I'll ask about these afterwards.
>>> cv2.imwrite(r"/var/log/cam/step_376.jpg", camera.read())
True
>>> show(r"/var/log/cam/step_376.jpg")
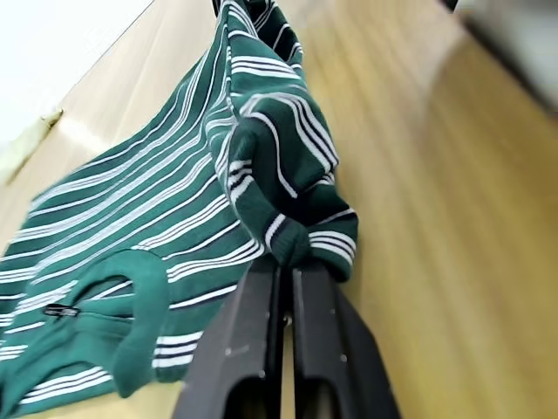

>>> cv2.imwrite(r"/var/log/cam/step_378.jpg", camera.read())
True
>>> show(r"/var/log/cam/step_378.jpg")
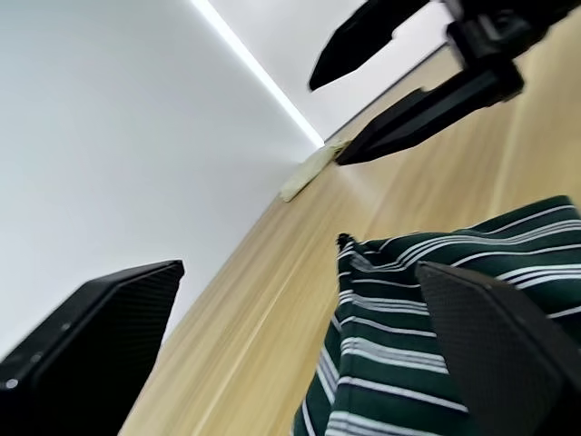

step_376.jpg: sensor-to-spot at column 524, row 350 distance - 87 mm.
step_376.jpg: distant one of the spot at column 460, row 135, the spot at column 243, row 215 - The spot at column 460, row 135.
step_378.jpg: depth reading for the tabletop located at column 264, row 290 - 435 mm.
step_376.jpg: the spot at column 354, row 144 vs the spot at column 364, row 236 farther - The spot at column 354, row 144.
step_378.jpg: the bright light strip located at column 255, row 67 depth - 859 mm.
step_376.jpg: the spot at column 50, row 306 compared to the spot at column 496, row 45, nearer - The spot at column 496, row 45.
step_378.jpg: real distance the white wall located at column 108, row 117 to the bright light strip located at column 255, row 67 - 461 mm.
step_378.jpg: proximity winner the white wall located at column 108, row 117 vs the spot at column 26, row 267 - The spot at column 26, row 267.
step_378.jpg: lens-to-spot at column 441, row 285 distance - 83 mm.
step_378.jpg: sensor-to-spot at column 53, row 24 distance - 591 mm.
